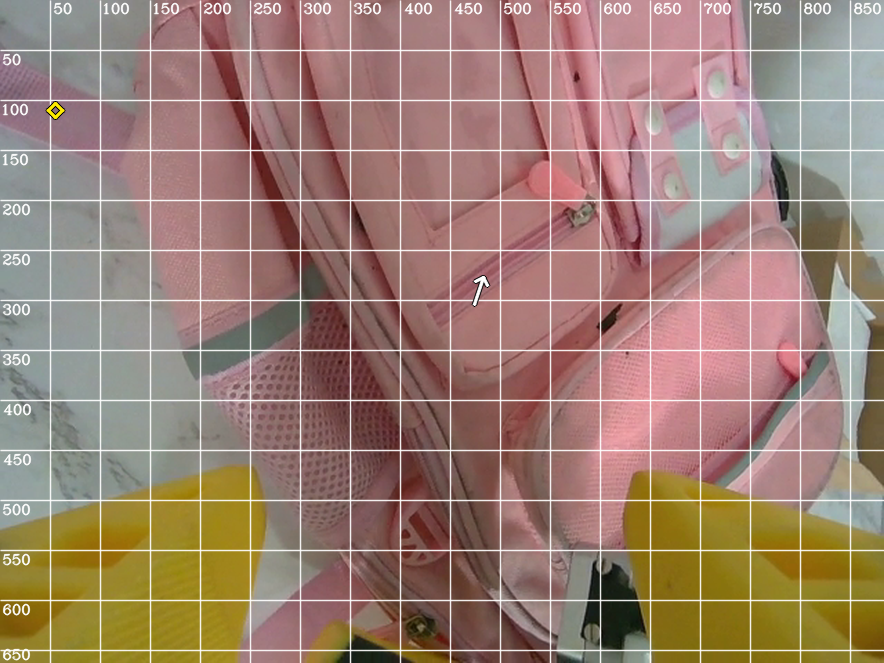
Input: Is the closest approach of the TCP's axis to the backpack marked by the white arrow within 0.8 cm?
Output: no
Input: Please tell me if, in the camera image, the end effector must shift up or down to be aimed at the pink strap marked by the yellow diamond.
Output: up
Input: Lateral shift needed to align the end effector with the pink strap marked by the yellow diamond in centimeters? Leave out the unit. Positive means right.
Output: -13.7
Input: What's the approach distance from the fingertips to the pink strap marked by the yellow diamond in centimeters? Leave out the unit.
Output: 12.8
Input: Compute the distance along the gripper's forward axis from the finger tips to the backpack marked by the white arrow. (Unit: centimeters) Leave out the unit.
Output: 12.3
